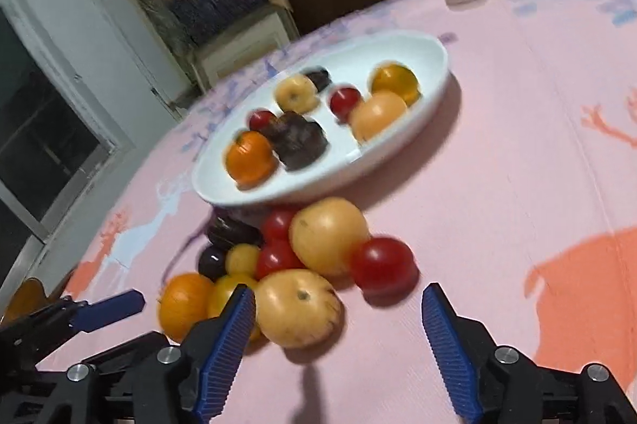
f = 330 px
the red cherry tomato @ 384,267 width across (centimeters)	3.0
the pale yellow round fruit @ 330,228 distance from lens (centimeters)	16.2
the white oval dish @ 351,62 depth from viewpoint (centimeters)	35.7
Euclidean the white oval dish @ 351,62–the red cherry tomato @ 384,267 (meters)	0.286
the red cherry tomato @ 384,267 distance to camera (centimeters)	14.4
